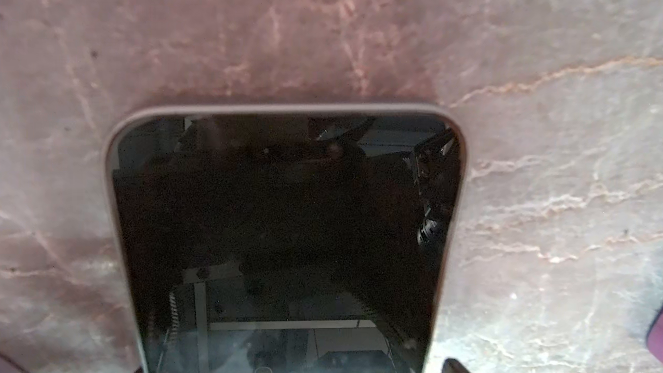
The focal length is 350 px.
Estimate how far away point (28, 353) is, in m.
0.09
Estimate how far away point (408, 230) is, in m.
0.08
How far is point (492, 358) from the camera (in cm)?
10.9
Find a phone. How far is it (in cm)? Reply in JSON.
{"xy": [283, 212], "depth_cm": 7.4}
